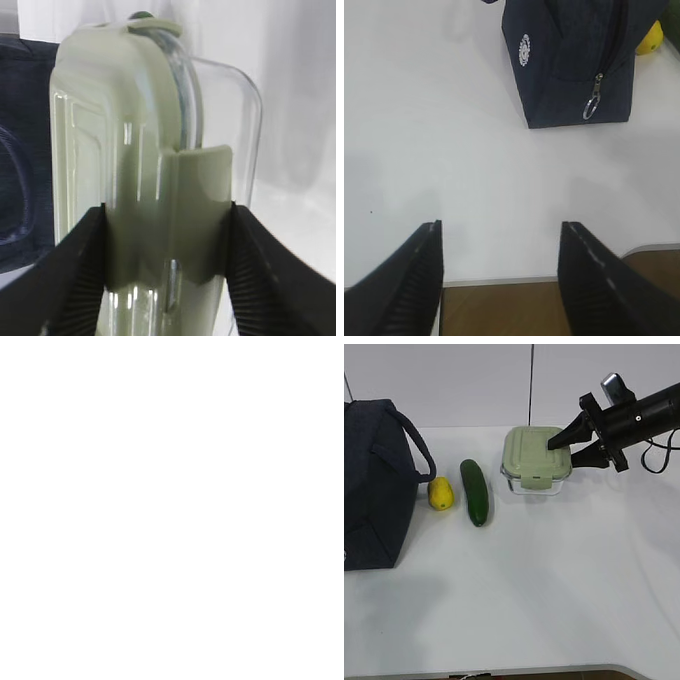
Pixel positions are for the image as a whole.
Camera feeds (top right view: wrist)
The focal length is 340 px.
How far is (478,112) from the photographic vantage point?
44.2 cm

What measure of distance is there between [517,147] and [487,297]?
0.172m

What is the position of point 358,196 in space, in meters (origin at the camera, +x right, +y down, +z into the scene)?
(-0.169, 0.031, 0.374)

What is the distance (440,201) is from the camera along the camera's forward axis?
0.371 meters

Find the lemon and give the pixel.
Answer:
[650, 39]

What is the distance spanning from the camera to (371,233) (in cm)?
35.1

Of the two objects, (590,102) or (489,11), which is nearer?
(590,102)

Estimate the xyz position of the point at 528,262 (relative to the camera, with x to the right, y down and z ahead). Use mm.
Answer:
(16, 90, 336)

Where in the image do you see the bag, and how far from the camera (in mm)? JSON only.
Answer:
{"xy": [564, 63], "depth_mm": 343}

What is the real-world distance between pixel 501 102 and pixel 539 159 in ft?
0.335

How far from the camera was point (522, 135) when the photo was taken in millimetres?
421

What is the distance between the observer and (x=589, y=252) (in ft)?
0.310

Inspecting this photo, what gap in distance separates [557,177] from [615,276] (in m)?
0.306

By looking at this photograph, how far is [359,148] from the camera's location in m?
0.410

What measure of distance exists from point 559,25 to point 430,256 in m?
0.276

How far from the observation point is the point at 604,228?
35.7 cm

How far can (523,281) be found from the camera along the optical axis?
12.94 inches

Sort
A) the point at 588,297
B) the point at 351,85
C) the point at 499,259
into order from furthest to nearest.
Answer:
1. the point at 351,85
2. the point at 499,259
3. the point at 588,297

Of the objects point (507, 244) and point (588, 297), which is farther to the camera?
point (507, 244)
